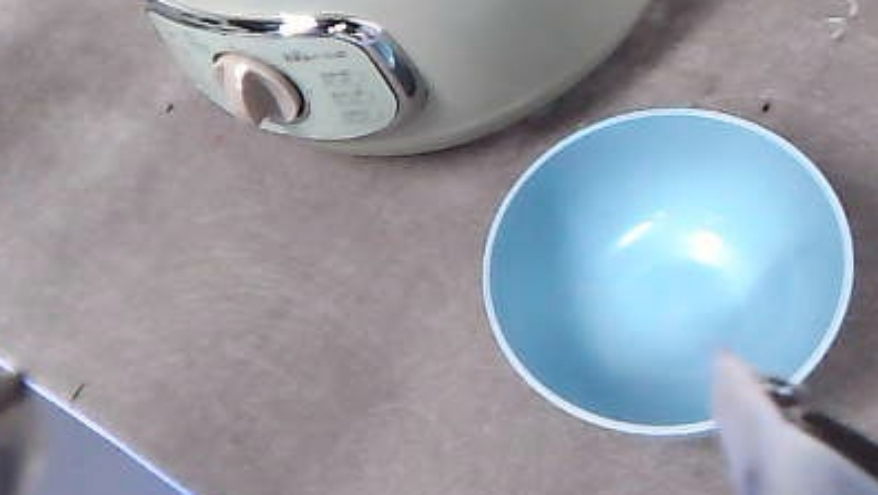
Q1. In the photo, does the blue bowl @ column 670, row 238 appear to the left of the hand?
A1. no

Q2. What's the remaining forward stroke to the blue bowl @ column 670, row 238?
A2. That'd be 0.238 meters.

